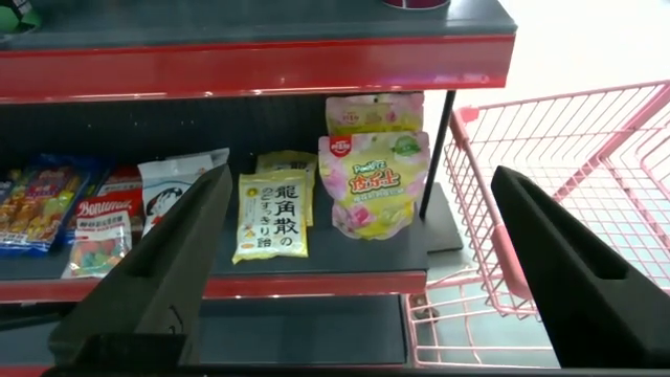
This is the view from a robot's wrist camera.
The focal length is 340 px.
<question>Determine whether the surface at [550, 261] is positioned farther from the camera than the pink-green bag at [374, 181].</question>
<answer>No.</answer>
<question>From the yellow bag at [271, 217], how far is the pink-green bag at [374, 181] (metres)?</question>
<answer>0.207 m.</answer>
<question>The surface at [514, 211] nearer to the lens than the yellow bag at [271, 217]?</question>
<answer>Yes.</answer>
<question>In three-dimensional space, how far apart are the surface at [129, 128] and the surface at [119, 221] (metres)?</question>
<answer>0.205 m.</answer>
